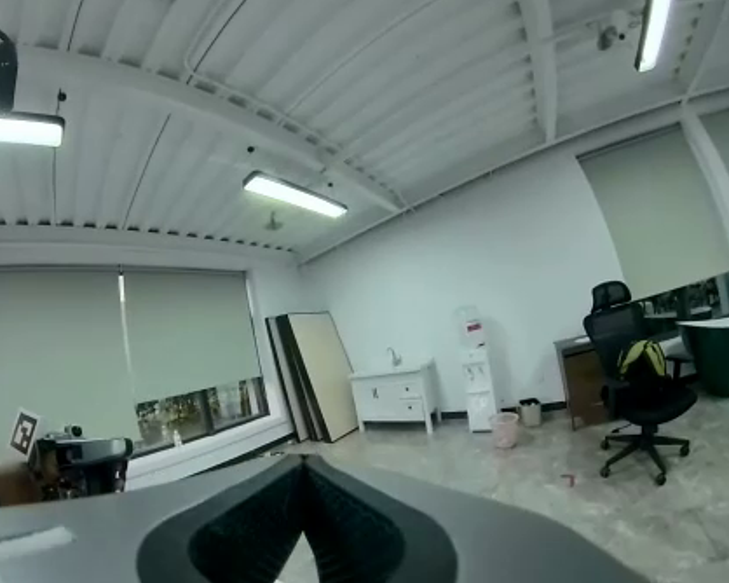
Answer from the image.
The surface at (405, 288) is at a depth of 11.9 ft.
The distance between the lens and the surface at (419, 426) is 10.2 ft.
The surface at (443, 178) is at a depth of 10.4 ft.
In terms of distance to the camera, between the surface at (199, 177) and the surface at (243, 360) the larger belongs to the surface at (243, 360).
